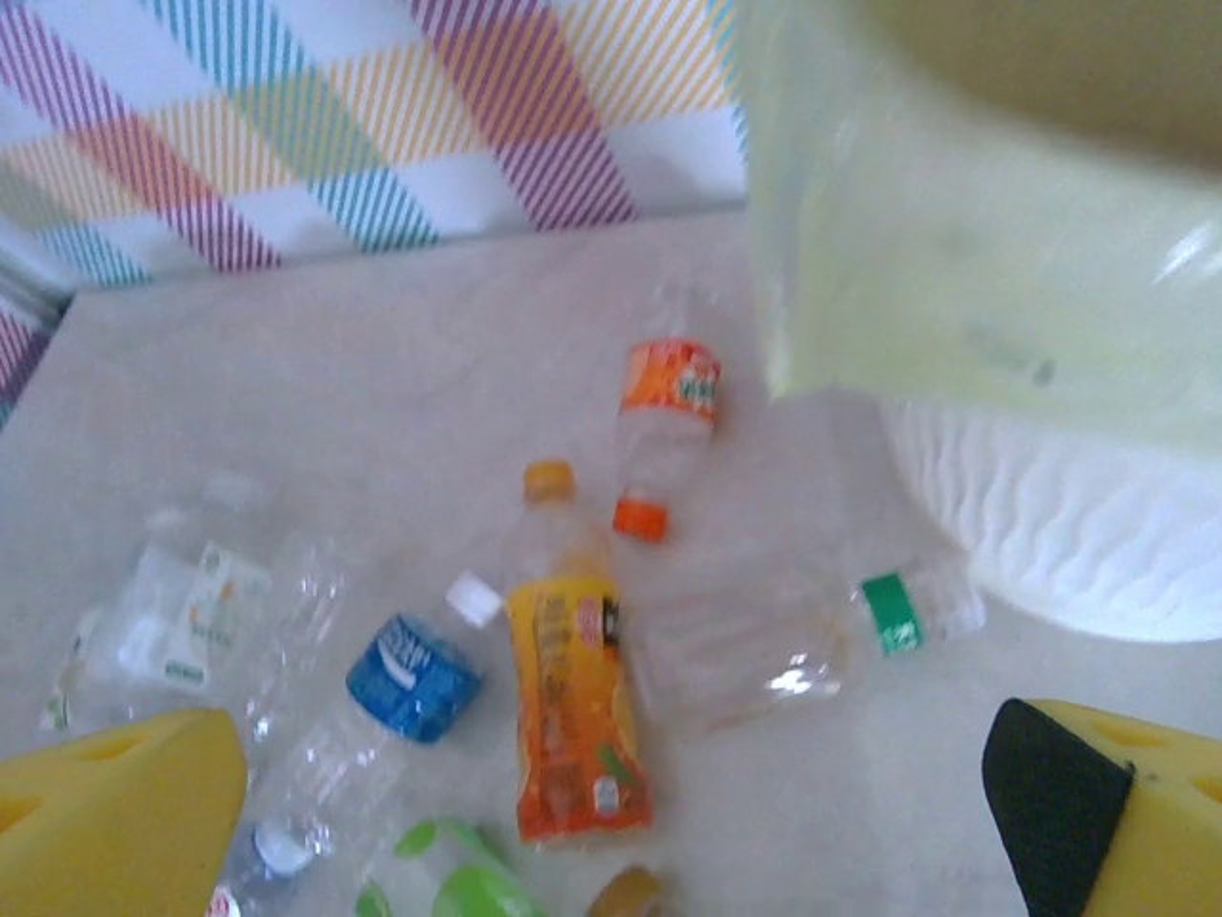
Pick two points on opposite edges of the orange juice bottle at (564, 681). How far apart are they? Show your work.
Real size ≈ 20.0 cm
Opposite edges: (530, 466), (588, 832)
Size in pixels = √((588 - 530)² + (832 - 466)²) = 371 px
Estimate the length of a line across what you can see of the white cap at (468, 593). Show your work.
Real size ≈ 2.9 cm
Opposite edges: (455, 581), (492, 617)
Size in pixels = √((492 - 455)² + (617 - 581)²) = 52 px
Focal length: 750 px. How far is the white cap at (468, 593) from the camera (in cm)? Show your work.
Distance from the camera = focal length · real size / size in pixels = 750 · 2.9 / 52 = 41.8 cm
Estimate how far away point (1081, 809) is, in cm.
7.6
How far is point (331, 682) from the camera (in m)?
0.475
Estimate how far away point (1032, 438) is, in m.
0.202
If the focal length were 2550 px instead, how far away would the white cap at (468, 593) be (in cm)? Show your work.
Distance from the camera = focal length · real size / size in pixels = 2550 · 2.9 / 52 = 142.2 cm
